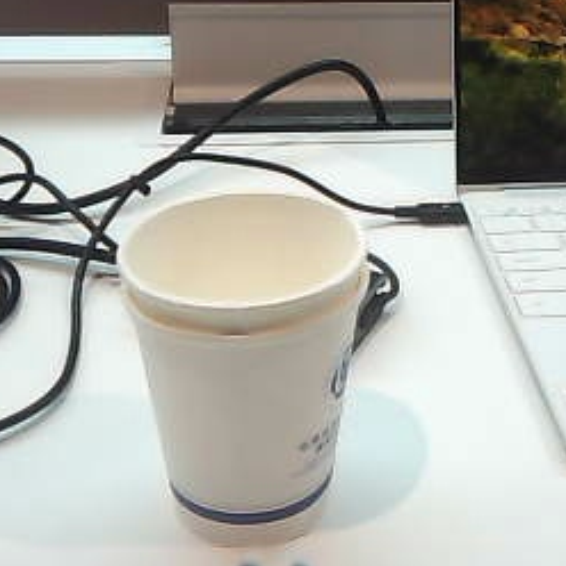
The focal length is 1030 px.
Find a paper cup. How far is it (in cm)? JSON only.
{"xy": [247, 370], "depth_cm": 28.7}
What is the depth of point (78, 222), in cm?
51.5
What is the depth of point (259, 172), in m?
0.57
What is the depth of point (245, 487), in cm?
31.2
